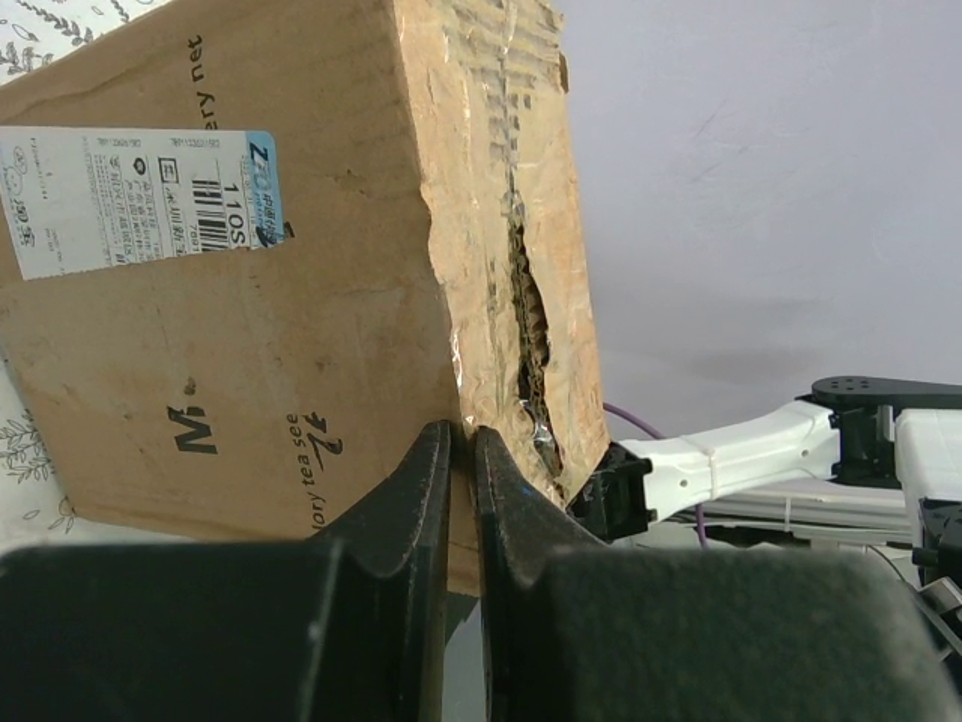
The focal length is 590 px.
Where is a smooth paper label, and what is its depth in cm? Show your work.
Position in the image: (95, 196)
Edges: (142, 130), (142, 262)
Apparent size = 262 - 130 = 132 px
Actual size ≈ 3.8 cm
Distance = focal length · actual size / apparent size = 590 · 3.8 / 132 = 17.0 cm
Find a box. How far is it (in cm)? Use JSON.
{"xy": [423, 300], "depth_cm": 13.5}
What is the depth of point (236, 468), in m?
0.19
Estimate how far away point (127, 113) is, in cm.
15.5
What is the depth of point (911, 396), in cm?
47.9
